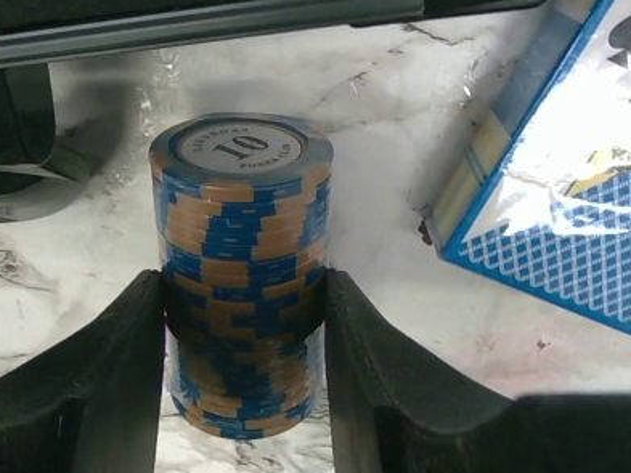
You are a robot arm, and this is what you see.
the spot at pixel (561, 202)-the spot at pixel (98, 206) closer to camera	The spot at pixel (561, 202).
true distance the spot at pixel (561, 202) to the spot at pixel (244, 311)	72mm.
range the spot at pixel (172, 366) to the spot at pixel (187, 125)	56mm.
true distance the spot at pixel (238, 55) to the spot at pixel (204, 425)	87mm.
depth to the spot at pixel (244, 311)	130mm.
